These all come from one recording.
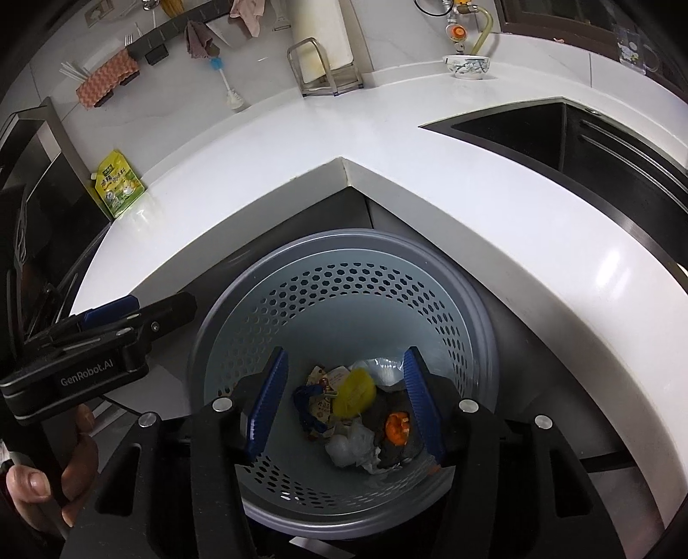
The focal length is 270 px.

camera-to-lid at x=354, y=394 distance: 0.353 m
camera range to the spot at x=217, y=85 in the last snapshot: 0.492 m
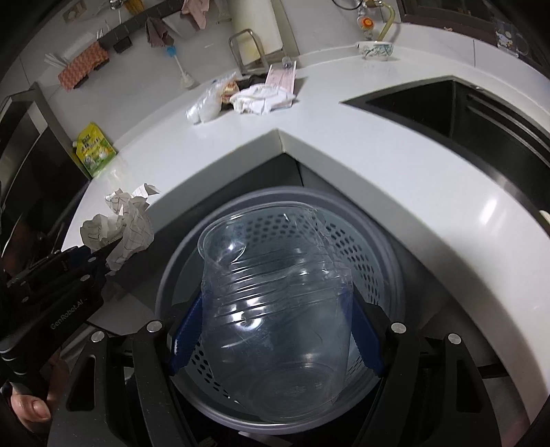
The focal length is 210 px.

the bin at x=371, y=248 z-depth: 0.191 m
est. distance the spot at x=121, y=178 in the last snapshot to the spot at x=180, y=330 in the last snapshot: 0.414 m
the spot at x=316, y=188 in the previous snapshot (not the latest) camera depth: 0.244 m
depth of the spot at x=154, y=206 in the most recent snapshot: 0.217 m
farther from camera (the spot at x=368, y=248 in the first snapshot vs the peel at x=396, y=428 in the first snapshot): the peel at x=396, y=428 in the first snapshot
